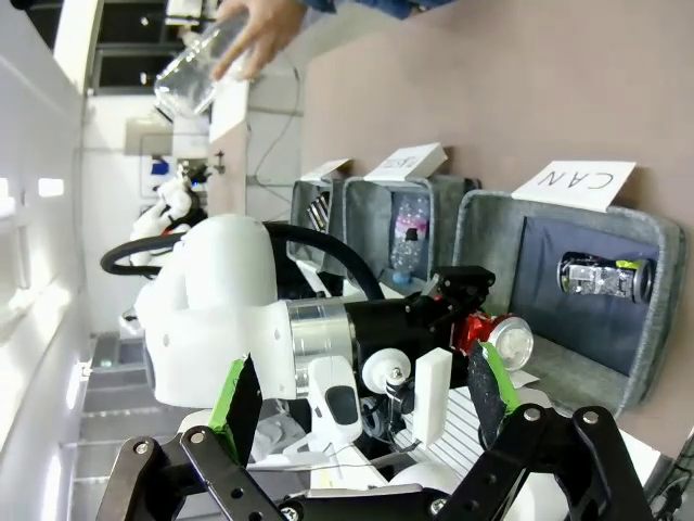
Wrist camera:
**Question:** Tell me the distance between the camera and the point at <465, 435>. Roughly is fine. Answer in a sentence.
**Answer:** I'd say 0.84 m.

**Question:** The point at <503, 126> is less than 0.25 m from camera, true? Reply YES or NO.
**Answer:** NO

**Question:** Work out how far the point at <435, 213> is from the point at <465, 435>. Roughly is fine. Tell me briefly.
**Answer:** Looks like 0.57 m.

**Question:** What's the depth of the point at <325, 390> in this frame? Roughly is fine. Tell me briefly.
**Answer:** About 0.28 m.

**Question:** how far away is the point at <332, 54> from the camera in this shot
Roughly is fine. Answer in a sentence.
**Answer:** Its depth is about 1.01 m.

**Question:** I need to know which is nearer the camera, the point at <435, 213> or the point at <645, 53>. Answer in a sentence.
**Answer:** It looks like the point at <645, 53> is nearer.

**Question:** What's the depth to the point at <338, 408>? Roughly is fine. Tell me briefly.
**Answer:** Somewhere near 0.29 m.

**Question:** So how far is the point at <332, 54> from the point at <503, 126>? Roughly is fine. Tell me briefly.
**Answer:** Approximately 0.67 m.

